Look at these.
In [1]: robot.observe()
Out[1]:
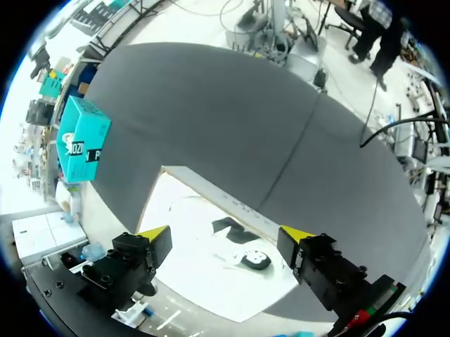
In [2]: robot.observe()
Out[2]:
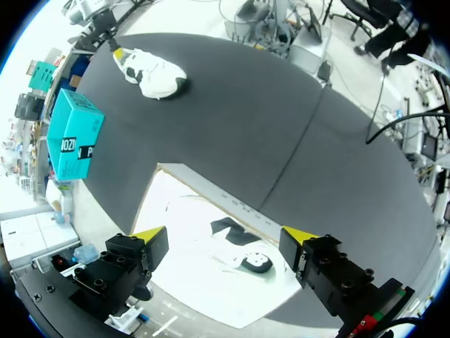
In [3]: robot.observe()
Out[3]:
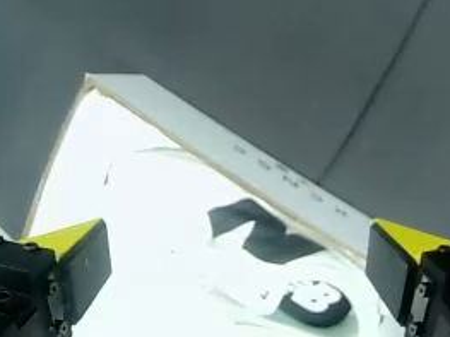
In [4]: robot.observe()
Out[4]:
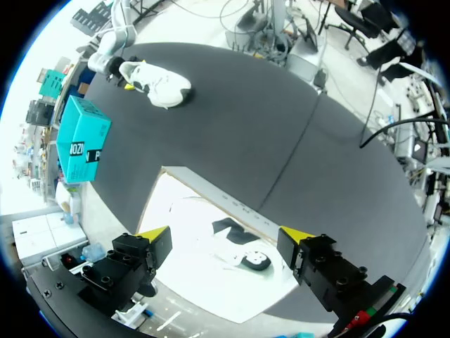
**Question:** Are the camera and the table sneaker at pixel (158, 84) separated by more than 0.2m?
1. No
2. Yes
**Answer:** 2. Yes

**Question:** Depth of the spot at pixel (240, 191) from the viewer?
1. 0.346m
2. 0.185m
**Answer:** 1. 0.346m

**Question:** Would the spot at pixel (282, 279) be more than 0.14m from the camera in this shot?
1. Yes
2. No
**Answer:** 1. Yes

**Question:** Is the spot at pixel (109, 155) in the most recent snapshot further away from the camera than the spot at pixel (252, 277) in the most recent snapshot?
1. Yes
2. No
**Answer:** 1. Yes

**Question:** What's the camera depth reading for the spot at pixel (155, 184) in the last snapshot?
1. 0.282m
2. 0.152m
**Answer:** 1. 0.282m

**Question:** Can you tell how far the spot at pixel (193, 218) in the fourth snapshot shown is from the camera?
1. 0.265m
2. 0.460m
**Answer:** 1. 0.265m

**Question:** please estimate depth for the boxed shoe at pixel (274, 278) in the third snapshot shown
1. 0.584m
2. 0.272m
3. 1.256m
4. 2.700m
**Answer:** 2. 0.272m

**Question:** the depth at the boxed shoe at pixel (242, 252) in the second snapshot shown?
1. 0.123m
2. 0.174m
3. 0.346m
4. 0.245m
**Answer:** 4. 0.245m

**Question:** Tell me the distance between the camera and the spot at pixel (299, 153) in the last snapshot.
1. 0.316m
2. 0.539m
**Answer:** 1. 0.316m

